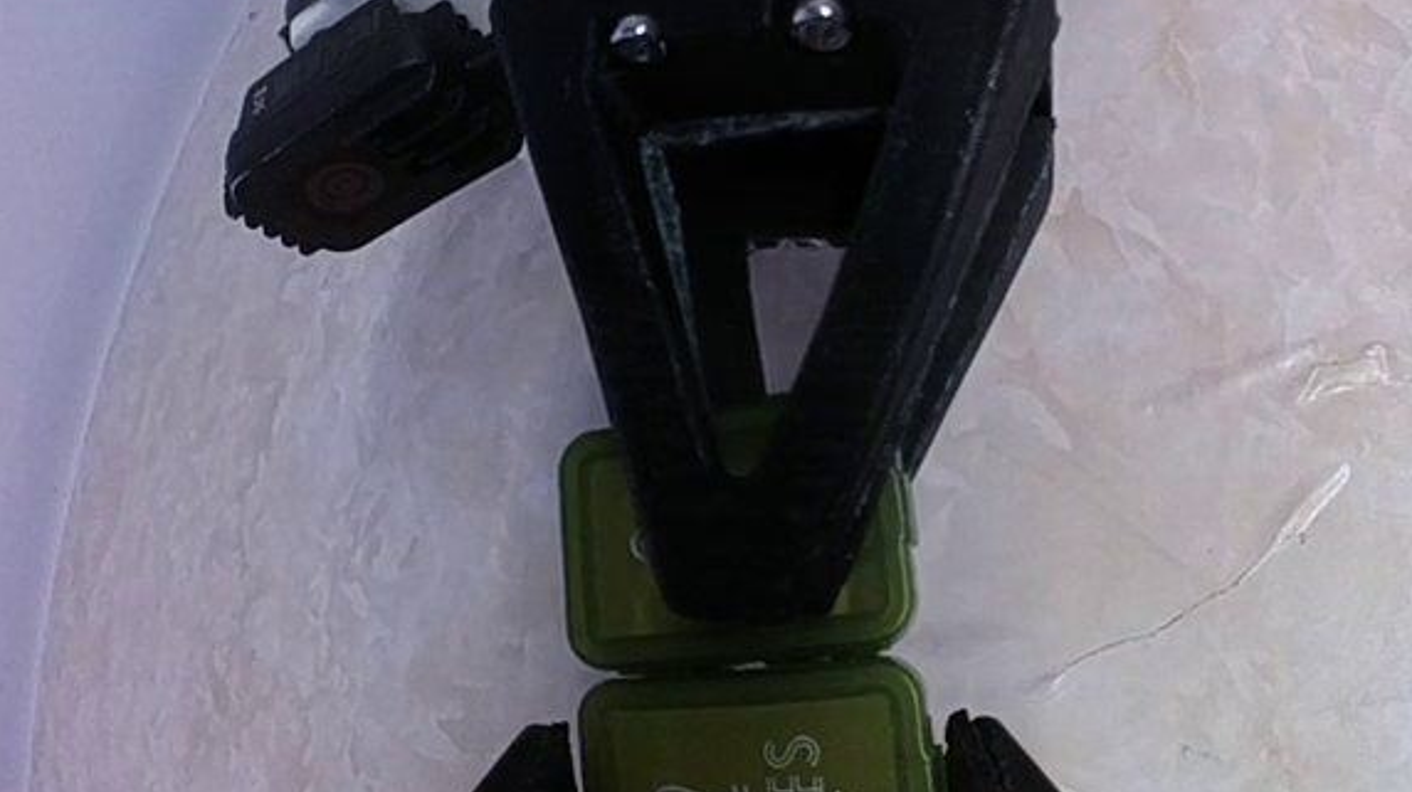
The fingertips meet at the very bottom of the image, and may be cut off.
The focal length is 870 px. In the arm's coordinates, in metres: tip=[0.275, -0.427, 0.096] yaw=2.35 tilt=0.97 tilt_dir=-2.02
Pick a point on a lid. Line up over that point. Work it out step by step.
Lid: pixel (764, 790)
Spot straight below the gripper: (758, 761)
Gap right in the image ≈ 0.008 m
Gap up in the image ≈ -0.002 m
Image right, in the arm's axes = (cos(yaw), sin(yaw)) = (cos(2.35), sin(2.35)) = (-0.703, 0.711)
Image up, in the arm's axes = (-sin(yaw), cos(yaw)) = (-0.711, -0.703)
Move = gap right · image right + gap up · image up = 0.008 · (-0.703, 0.711) + (-0.002) · (-0.711, -0.703) = (-0.004, 0.007) m
Goal = tip + move = (0.275, -0.427) + (-0.004, 0.007) = (0.271, -0.420) m
Distance to move = √((-0.004)² + 0.007²) = 0.008 m
Already lined up (within 0.02 m)? 0.008 < 0.02, so yes
